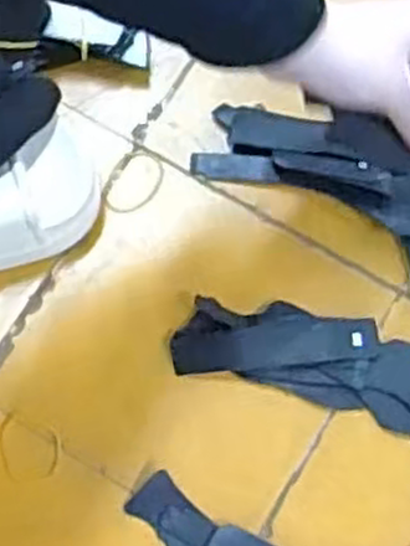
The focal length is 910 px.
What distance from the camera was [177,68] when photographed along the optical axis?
625 millimetres

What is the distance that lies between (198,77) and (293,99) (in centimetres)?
6.6

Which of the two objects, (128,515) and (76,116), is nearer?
(128,515)

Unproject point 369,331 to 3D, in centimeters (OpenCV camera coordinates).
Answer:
(10.3, 3.7, 57.7)

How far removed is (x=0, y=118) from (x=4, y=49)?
0.059 m

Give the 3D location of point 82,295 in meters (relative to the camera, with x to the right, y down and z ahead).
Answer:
(-0.080, 0.015, 0.589)

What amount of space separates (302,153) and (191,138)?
0.075 metres

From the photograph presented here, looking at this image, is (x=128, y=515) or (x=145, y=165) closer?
(x=128, y=515)

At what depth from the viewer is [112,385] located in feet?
1.876

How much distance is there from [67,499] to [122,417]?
61mm

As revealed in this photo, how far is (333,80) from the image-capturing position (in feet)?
1.549

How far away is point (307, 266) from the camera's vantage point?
1.948 ft

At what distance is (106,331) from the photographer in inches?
22.92

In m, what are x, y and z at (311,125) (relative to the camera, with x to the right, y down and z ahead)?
(0.069, -0.096, 0.610)

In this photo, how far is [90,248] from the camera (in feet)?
1.958

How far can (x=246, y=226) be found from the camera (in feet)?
1.984

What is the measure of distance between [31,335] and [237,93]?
0.212 metres

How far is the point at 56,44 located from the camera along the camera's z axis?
61.2 cm

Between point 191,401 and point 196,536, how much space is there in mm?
83

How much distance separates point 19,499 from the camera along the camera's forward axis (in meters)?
0.549
